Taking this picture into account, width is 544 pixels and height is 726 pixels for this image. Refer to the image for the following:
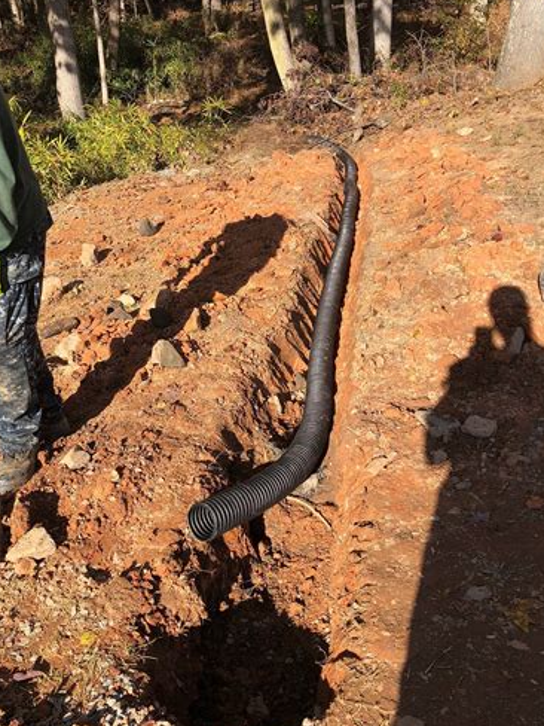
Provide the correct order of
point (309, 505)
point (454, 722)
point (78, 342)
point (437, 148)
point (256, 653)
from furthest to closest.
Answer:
point (437, 148) → point (78, 342) → point (309, 505) → point (256, 653) → point (454, 722)

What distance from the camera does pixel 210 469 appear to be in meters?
3.77

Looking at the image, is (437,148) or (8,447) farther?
(437,148)

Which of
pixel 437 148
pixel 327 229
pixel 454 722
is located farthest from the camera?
pixel 437 148

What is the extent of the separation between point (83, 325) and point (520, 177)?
475 centimetres

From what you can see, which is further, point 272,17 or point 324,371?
point 272,17

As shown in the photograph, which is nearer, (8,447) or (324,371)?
(8,447)

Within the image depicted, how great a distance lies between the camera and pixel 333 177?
7.99 meters

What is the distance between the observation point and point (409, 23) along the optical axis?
17256 millimetres

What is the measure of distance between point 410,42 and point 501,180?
7.80m

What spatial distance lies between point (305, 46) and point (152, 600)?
11562 millimetres

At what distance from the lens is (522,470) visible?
3731 millimetres

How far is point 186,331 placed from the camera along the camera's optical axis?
190 inches

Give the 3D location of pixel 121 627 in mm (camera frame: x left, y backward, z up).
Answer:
(660, -2845, -1152)

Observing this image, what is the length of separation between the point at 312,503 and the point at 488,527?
1.10 m

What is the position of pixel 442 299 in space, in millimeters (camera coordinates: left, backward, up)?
(-1395, -5217, 520)

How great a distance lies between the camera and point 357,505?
372 centimetres

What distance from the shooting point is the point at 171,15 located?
21.1 metres

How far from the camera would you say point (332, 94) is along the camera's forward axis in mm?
10969

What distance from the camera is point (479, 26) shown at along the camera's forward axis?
11348 mm

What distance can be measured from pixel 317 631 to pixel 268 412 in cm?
162

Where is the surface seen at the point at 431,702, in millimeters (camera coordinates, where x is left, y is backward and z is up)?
(-628, -2583, -1334)

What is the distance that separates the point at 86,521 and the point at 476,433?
238 centimetres
